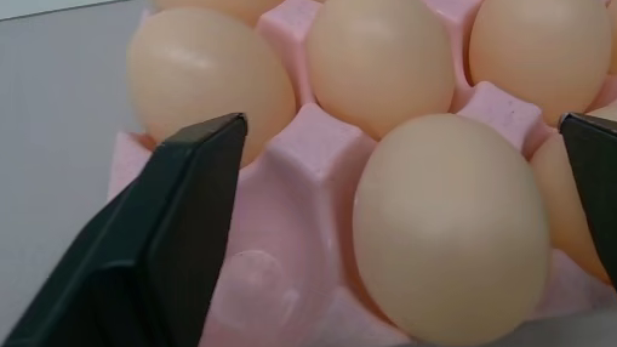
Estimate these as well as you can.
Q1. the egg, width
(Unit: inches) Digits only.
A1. 1.5

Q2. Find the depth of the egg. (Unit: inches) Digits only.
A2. 3.3

